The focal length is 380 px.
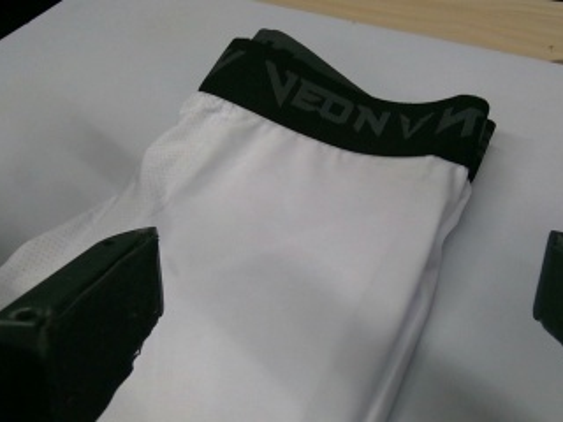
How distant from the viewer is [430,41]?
24.5 cm

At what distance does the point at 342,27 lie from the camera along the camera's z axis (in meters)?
0.283

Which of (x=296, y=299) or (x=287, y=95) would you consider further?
(x=287, y=95)

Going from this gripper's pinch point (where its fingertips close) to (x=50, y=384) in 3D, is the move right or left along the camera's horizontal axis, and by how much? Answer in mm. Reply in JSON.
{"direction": "left", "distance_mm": 49}

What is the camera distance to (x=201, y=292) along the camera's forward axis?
7.13 inches

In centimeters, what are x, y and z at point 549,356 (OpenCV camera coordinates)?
(9.1, 4.9, 12.3)

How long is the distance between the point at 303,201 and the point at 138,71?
0.220 meters

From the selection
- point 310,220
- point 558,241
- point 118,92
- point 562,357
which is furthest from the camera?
point 118,92

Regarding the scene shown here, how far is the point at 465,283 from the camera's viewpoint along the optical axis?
0.479 feet

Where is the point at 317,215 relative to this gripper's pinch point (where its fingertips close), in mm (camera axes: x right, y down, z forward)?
(1, -4, 74)

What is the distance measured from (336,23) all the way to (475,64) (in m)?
0.115

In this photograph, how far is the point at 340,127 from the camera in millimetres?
186

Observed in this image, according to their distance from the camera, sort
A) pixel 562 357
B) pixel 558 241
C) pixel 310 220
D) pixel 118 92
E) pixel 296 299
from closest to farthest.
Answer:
pixel 558 241 → pixel 562 357 → pixel 296 299 → pixel 310 220 → pixel 118 92

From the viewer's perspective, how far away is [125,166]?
0.838ft

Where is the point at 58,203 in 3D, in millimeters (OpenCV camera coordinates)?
(-141, -5, 254)

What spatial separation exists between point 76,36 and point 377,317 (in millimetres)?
434

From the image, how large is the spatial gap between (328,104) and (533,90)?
0.112 metres

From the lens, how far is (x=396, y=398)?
0.131 meters

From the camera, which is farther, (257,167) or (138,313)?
(257,167)

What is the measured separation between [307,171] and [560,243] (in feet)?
0.412

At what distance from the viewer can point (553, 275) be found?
74 mm

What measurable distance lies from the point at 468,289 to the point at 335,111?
0.338ft

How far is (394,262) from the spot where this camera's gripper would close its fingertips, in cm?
5.9

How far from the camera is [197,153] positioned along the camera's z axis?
0.204m

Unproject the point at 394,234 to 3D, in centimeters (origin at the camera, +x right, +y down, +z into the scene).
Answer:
(5.0, 1.0, 16.5)

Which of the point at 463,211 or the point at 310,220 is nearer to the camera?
the point at 463,211

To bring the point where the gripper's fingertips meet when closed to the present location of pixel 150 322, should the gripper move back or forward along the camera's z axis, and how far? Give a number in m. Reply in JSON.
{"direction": "back", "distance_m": 0.032}
